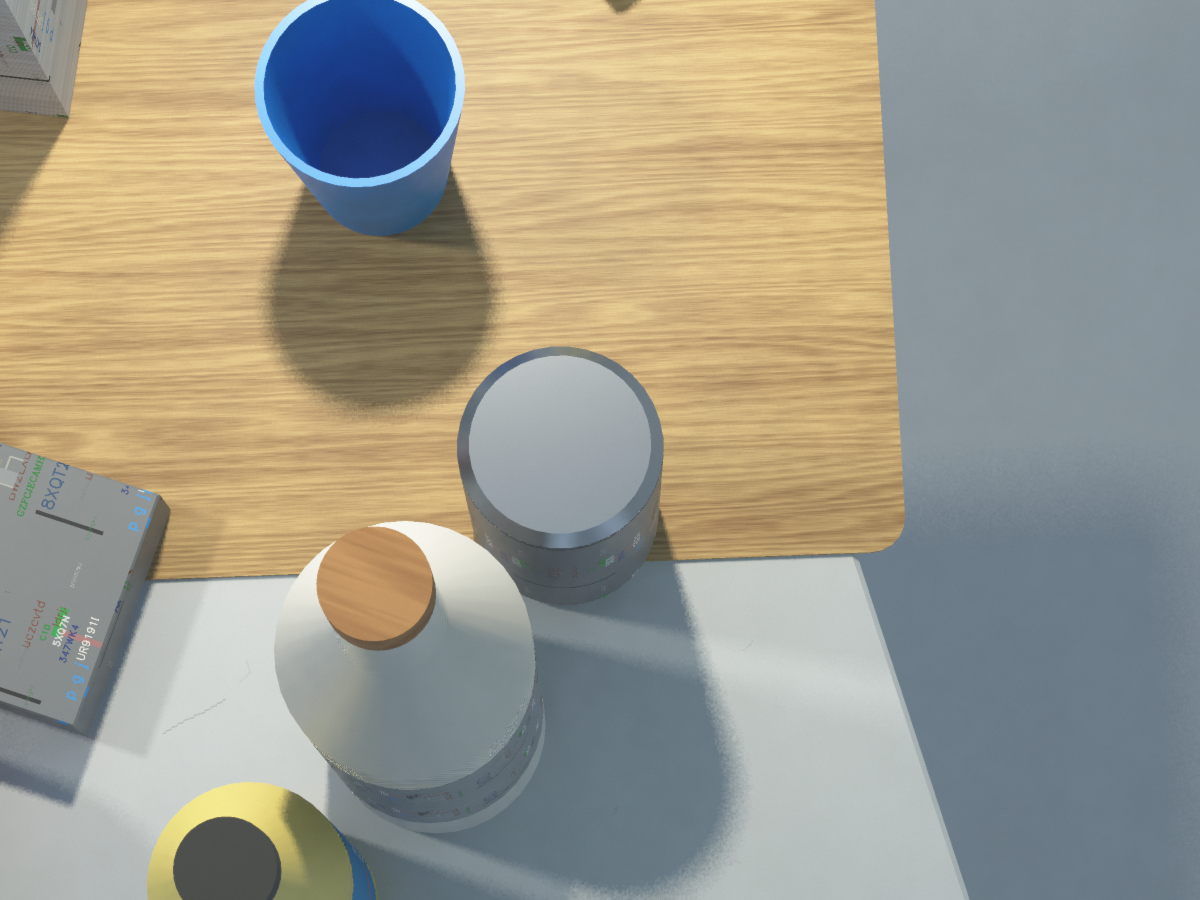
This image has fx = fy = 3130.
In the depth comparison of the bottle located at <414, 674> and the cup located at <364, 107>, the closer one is the bottle.
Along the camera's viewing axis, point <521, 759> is 40.2 inches out.
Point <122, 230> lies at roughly 44.8 inches from the camera.
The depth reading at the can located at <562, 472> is 39.1 inches.
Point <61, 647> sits 42.4 inches from the camera.
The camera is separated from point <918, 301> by 82.5 inches.
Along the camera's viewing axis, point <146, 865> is 43.0 inches out.
